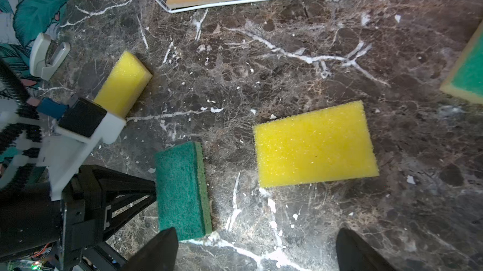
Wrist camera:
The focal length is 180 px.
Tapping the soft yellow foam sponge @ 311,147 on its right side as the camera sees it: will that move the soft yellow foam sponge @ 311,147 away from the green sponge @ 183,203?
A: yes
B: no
B
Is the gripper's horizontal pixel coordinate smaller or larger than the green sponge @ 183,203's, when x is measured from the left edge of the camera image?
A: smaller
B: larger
B
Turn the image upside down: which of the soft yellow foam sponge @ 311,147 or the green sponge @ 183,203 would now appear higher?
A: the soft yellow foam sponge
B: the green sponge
B
